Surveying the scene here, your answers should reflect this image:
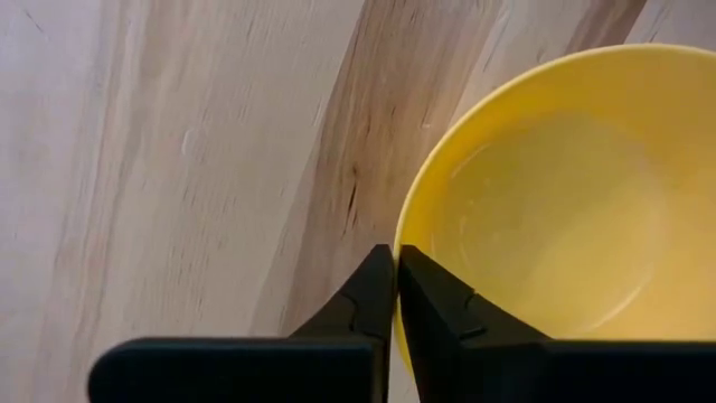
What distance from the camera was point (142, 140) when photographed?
5.52 inches

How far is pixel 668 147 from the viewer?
11.7cm

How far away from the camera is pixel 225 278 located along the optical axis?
153mm

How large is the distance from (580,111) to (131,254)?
0.591 ft

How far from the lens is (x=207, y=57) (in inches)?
5.19

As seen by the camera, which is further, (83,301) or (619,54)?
(83,301)

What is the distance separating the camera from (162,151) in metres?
0.14

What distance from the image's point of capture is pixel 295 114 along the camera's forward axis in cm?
13.5

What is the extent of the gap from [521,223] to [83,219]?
17.7 centimetres

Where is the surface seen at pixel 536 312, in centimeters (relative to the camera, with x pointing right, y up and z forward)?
(6.9, -4.2, 14.2)

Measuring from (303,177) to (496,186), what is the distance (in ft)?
0.24

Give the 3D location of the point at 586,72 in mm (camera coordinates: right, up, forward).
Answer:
(63, 37, 99)

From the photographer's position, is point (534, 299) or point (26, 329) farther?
point (26, 329)

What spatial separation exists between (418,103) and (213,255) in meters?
0.10

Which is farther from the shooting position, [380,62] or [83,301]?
[83,301]

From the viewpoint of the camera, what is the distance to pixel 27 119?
0.14 meters

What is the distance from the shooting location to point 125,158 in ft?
0.47

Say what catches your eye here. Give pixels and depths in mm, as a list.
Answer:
- yellow bowl (559,190): 132 mm
